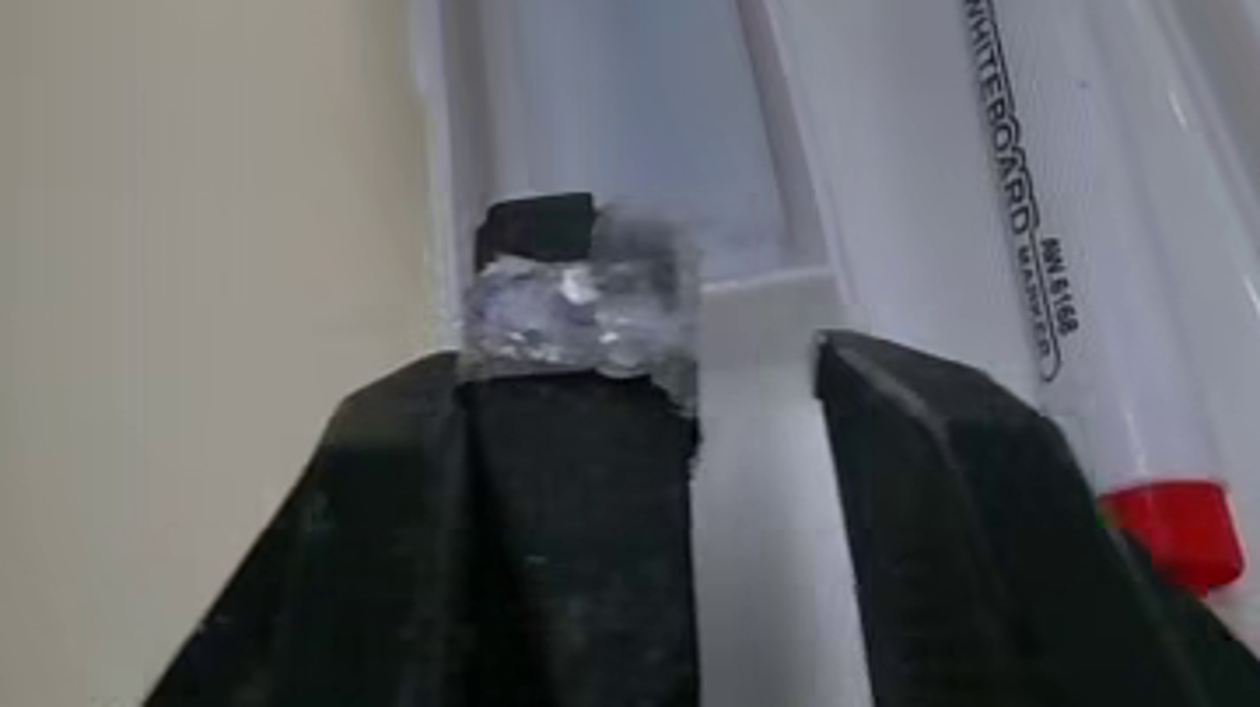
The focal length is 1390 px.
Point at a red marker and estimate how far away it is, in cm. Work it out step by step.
Location: (1114, 372)
Edge pixels: (985, 130), (1110, 98)
Apparent span = sqrt((1110 - 985)^2 + (130 - 98)^2) = 129 px
Physical span ≈ 1.4 cm
Distance from the camera = focal length * physical span / apparent span = 1390 * 1.4 / 129 = 15.1 cm
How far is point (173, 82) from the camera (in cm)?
17.6
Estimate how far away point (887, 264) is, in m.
0.151
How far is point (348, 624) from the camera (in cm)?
6.7
